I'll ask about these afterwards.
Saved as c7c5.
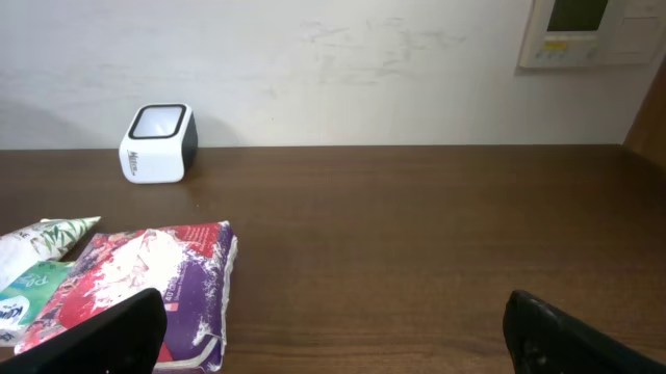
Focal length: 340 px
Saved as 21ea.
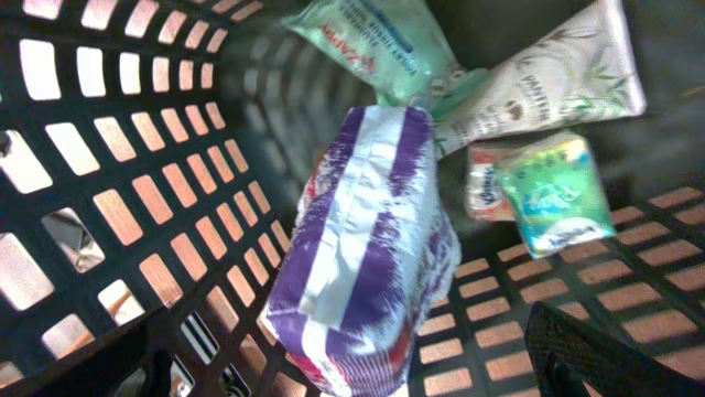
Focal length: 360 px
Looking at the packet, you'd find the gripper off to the left in this shot.
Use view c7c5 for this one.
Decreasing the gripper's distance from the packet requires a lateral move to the left.
